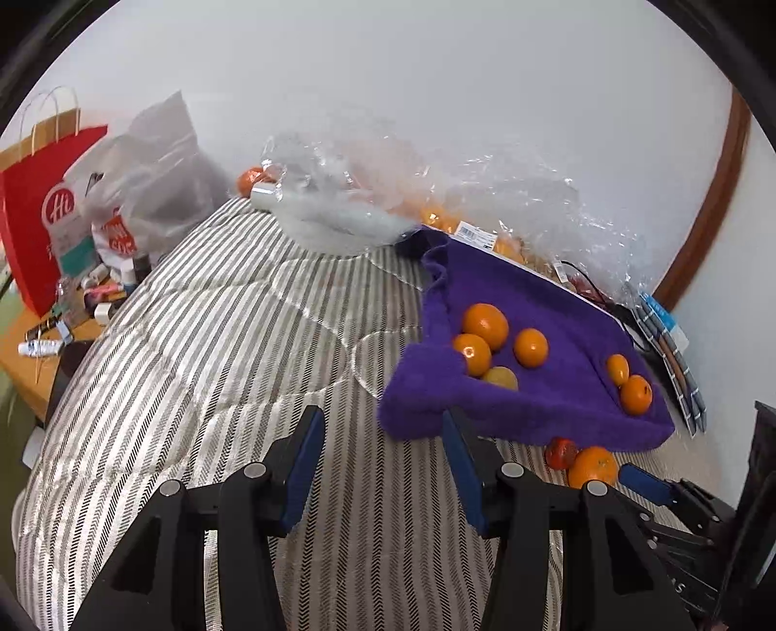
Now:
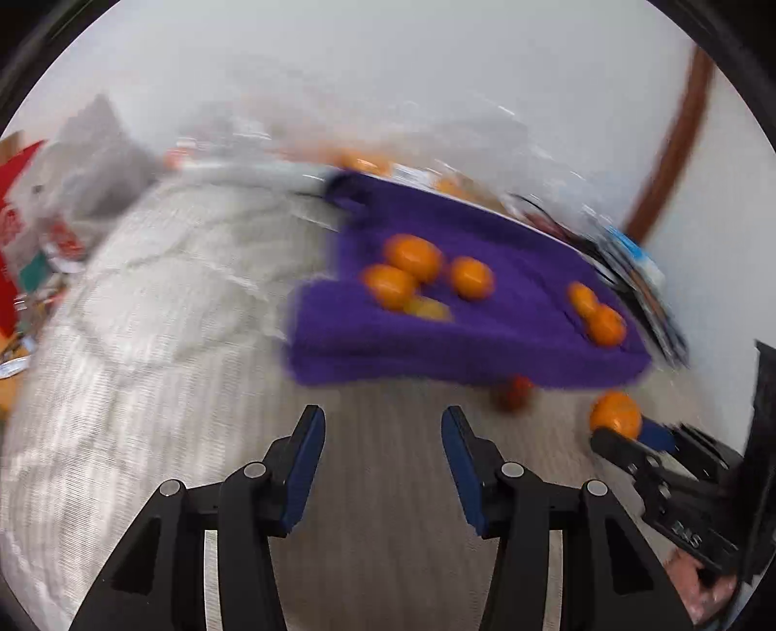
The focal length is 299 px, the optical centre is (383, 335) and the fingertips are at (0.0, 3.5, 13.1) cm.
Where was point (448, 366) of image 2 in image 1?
[512, 428]
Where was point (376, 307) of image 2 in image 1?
[461, 374]
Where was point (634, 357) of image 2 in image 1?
[659, 426]
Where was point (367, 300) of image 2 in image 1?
[454, 367]
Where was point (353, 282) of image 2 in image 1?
[445, 350]
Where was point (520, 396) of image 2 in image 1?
[562, 455]
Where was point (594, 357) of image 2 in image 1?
[625, 425]
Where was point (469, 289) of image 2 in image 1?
[529, 357]
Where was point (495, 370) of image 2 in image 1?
[547, 433]
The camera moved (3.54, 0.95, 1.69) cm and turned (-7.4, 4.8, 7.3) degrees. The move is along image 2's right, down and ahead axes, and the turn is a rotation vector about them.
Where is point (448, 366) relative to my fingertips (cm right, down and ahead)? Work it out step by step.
In image 1: (512, 428)
Lens distortion: too large to triangulate
Depth by eye: about 16.8 cm
Right of the camera = (x - centre x) * depth / focal length = (448 - 383) * 16.8 / 299 = 3.7 cm
Down from the camera = (y - centre y) * depth / focal length = (366 - 335) * 16.8 / 299 = 1.7 cm
From the fingertips = (right, down, depth) - fingertips = (3.7, 1.7, 16.8) - (0.0, 3.5, 13.1) = (3.7, -1.8, 3.7) cm
Is that point where the fingertips would close? no
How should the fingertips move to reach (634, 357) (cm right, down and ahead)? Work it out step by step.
In image 1: (659, 426)
Lens distortion: too large to triangulate
Depth by eye: about 20.8 cm
Right of the camera: about 23.8 cm
Down from the camera: about 2.0 cm
From the fingertips = (right, down, depth) - fingertips = (23.8, 2.0, 20.8) - (0.0, 3.5, 13.1) = (23.8, -1.5, 7.7) cm
Is that point where the fingertips would close? no
